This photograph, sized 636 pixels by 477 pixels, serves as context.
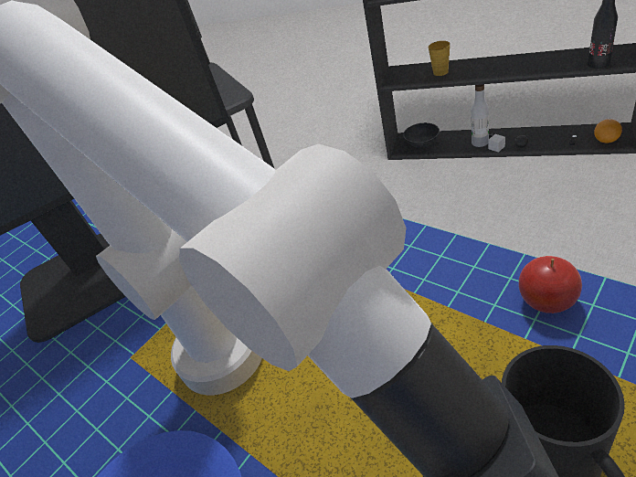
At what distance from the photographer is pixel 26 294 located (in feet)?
2.416

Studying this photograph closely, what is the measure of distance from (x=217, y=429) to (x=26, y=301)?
0.398m

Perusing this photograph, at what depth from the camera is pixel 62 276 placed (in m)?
0.749

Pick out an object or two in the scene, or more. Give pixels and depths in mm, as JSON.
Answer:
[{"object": "mug", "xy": [573, 413], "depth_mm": 442}]

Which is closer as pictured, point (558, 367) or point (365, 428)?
point (558, 367)

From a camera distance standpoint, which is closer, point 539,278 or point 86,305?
point 539,278

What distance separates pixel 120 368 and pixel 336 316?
0.470 meters

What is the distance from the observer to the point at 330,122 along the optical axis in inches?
87.69

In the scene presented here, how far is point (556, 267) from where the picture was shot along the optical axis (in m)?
0.499

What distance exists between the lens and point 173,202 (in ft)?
0.819

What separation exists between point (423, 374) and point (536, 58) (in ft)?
5.519

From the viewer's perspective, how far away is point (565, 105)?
6.292 feet

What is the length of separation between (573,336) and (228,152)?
1.362 ft

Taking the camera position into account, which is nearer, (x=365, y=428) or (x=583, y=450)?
(x=583, y=450)

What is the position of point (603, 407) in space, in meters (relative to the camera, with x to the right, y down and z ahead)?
(0.225, 0.133, 0.393)

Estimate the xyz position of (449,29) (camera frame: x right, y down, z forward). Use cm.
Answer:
(69.1, -110.2, 264.8)

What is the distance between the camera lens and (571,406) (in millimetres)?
437

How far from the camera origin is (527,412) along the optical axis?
1.483 feet
